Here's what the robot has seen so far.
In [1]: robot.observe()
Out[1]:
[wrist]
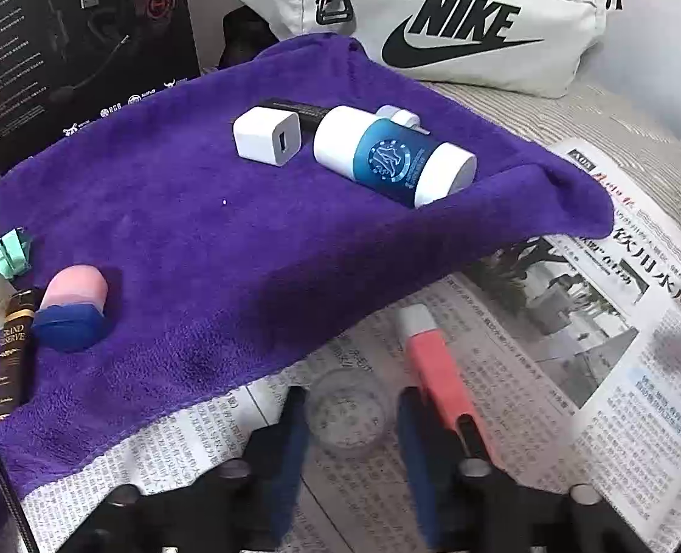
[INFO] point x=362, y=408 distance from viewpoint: 12.4 centimeters
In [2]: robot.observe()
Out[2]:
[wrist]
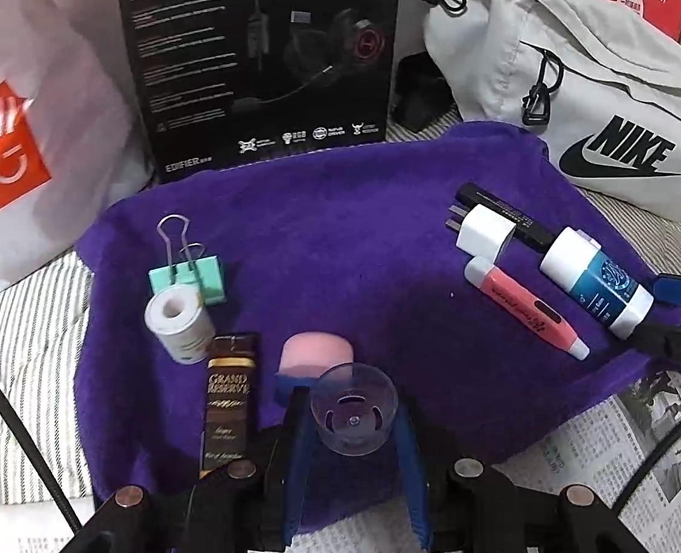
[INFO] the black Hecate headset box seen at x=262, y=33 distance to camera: 22.8 centimeters
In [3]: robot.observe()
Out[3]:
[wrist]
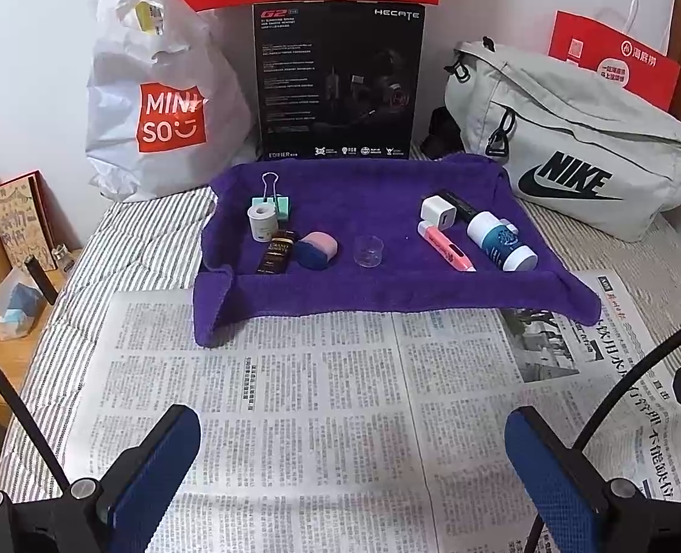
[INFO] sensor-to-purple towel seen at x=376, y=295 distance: 30.7 centimeters
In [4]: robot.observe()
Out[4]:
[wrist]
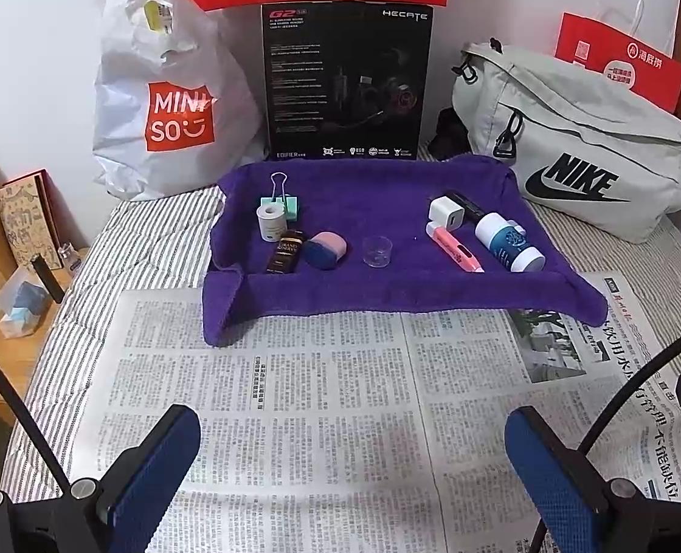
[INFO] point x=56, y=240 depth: 61.8 centimeters
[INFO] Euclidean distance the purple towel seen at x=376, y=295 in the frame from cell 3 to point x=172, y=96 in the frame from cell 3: 31.7 centimeters
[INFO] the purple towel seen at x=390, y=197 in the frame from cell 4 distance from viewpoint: 44.4 centimeters
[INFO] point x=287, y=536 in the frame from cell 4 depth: 18.5 centimeters
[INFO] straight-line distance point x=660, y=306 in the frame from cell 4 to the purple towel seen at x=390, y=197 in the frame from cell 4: 36.4 centimeters
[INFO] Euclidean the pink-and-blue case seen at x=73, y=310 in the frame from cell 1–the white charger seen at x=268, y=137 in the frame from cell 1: 12.8 centimeters
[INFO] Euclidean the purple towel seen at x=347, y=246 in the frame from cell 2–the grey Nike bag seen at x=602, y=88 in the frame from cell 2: 26.1 centimeters
